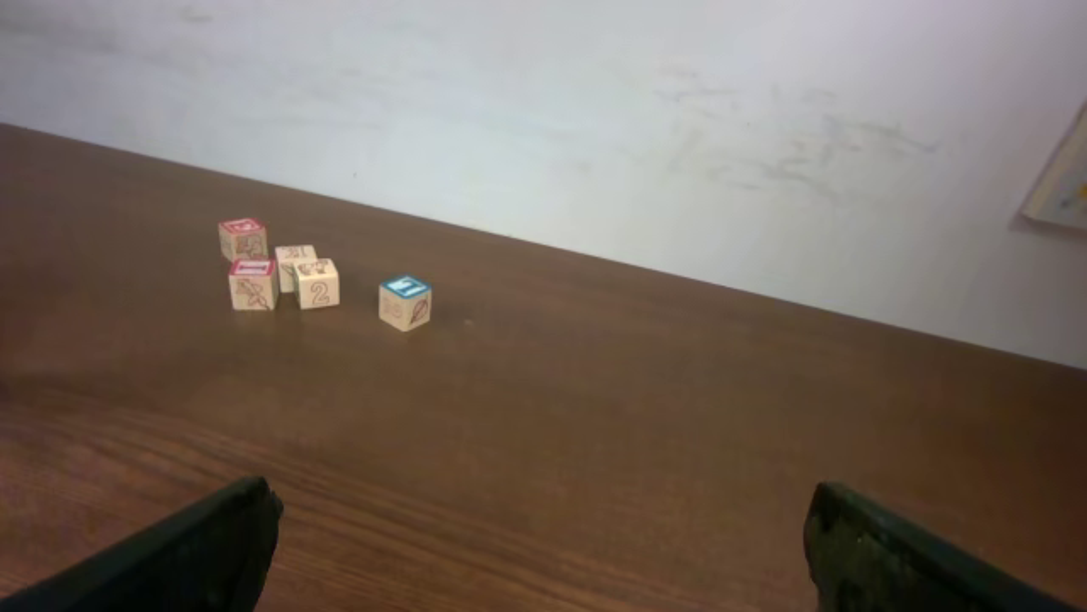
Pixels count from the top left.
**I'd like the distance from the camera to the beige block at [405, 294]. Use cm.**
~43.4 cm

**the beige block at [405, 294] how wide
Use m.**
~0.042 m

